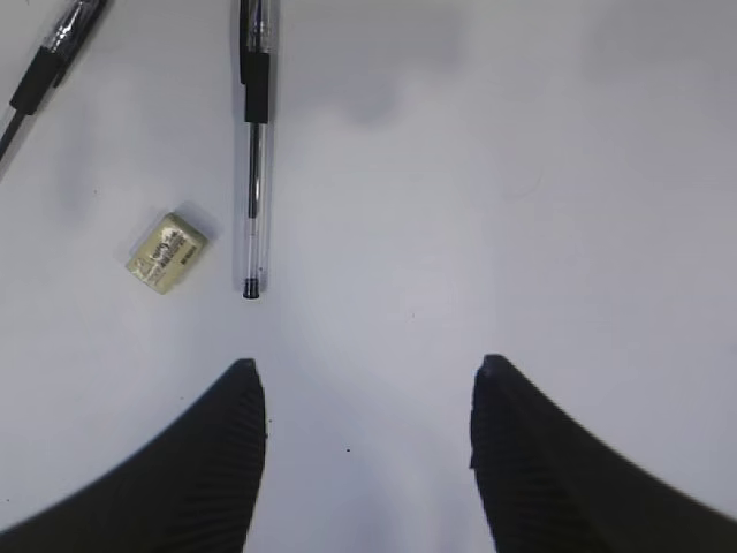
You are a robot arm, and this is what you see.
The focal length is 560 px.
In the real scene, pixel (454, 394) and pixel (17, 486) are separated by 23.7 centimetres, point to point.
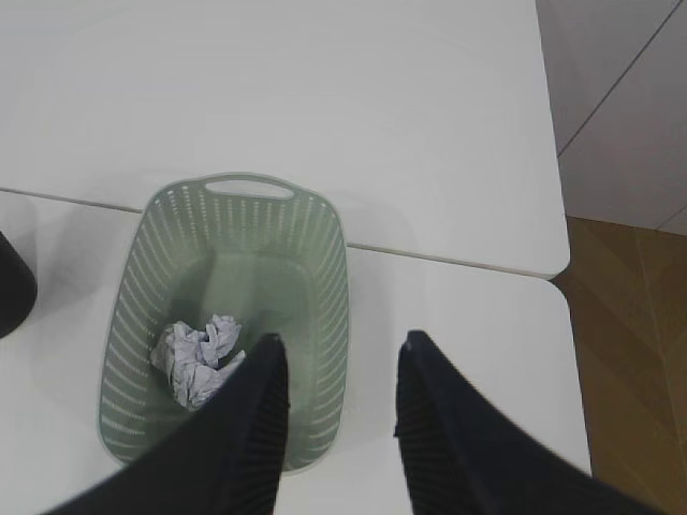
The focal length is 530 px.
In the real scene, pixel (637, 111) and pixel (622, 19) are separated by 24.8 centimetres, point to point.
